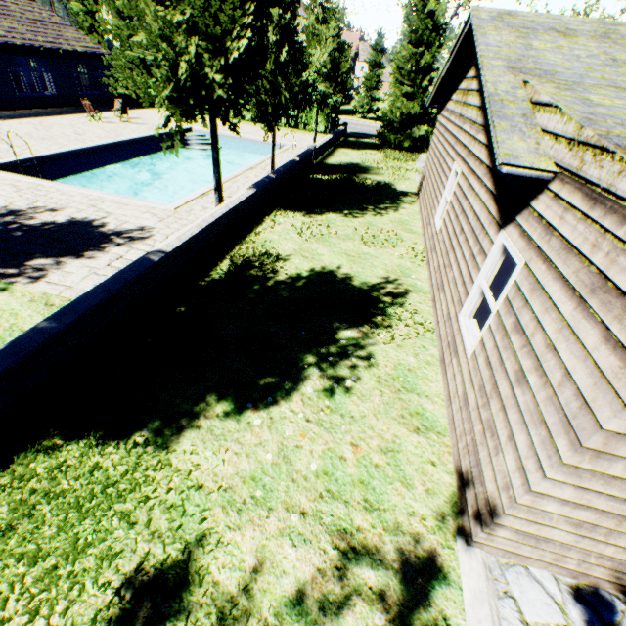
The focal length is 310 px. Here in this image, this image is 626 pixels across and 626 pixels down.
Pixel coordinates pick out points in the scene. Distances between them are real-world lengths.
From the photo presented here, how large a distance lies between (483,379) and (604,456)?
172cm

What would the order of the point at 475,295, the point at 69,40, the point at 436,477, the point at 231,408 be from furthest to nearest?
the point at 69,40 > the point at 475,295 > the point at 231,408 > the point at 436,477

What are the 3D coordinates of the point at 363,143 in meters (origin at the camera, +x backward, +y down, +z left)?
(-25.86, -14.02, -4.16)

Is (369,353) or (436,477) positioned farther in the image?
(369,353)

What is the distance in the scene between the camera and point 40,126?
57.8 feet

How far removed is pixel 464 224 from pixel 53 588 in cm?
773

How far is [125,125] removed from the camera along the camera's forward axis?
20.6 meters

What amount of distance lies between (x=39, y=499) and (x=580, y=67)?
9.92 m

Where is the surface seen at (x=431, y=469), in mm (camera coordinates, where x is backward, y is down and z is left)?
(-4199, 2093, -1594)

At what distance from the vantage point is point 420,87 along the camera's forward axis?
2239 centimetres

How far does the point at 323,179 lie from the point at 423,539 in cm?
1496

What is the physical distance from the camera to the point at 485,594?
10.3 ft

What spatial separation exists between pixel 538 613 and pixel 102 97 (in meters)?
36.9

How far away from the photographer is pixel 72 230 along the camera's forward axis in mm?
8367

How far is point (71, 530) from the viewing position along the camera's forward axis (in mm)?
3211

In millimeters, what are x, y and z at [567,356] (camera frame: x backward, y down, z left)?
(-2586, 360, -2105)

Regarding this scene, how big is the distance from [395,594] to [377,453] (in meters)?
1.46

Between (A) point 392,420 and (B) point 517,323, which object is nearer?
(B) point 517,323

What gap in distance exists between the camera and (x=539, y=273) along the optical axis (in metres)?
3.27

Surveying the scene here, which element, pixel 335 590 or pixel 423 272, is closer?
pixel 335 590

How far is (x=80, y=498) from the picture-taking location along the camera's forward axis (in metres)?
3.43

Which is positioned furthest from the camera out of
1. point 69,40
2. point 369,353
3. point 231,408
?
point 69,40

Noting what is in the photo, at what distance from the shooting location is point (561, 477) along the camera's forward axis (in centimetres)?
249
